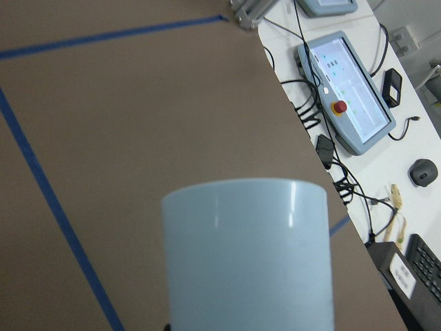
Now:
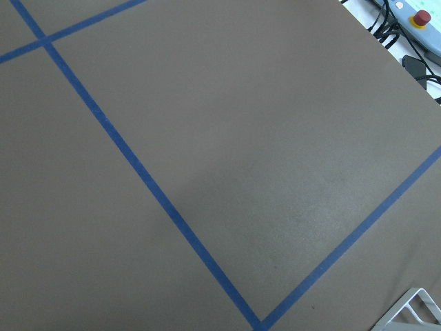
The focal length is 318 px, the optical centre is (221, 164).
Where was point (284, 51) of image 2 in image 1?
[226, 120]
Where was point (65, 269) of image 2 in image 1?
out of view
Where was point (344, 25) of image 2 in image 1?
[280, 105]
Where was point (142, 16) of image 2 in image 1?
[98, 53]
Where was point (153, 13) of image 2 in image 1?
[109, 52]
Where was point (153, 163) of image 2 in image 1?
[78, 214]
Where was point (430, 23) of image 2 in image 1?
[345, 112]
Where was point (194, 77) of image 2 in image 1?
[138, 129]
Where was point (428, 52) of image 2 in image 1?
[338, 135]
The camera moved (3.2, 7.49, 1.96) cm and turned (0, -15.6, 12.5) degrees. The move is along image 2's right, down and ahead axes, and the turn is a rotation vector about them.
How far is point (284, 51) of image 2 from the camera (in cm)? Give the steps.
Same point in image 1: (226, 120)
Lens distortion: small
Without the rotation = (226, 120) rotated by (0, 15.6, -12.5) degrees = (304, 109)
Disparity in y = 109 − 51 = 58 px
Pixels from centre = 109 − 164 = -55 px
Depth = (focal length × move down − pixels from centre × move ahead) ÷ disparity = (318 × 7.49 − (-55) × 1.96) ÷ 58 = (2381.82 − (-107.8)) ÷ 58 = 2489.62 ÷ 58 = 42.9 cm
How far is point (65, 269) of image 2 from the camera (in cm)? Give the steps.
Same point in image 1: out of view, so can't triangulate
Depth by eye ≈ 29.3 cm
